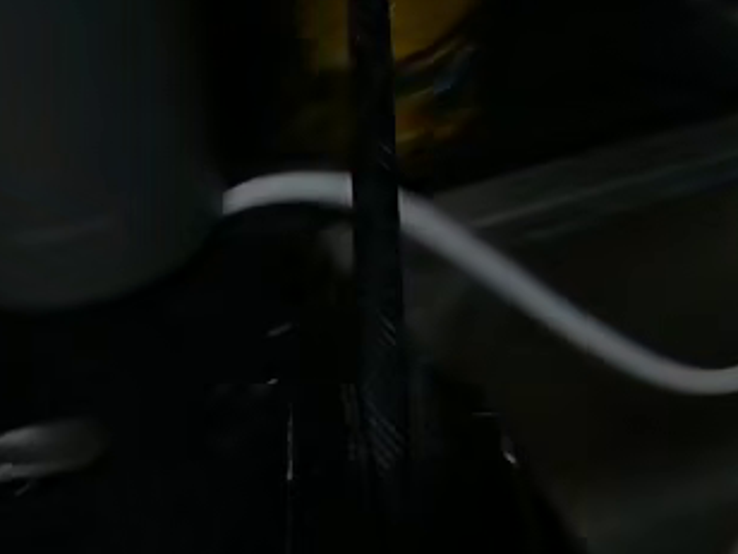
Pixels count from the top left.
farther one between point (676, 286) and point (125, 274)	point (676, 286)
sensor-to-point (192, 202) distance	33.3 centimeters
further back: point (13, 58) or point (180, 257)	point (180, 257)
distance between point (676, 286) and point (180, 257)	23.6 centimeters
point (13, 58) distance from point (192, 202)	8.7 centimeters
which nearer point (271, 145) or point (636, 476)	point (271, 145)
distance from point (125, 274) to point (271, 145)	11.4 centimeters
